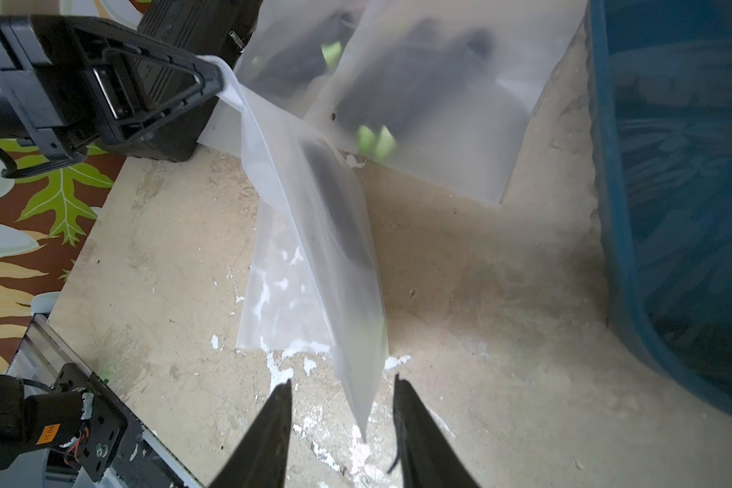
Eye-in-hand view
> need to line the fingers up with the blue tub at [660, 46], which way, left or right?
right
> what's the forward distance to the blue tub from the fingertips along the tool axis
Answer in inches.
8.7
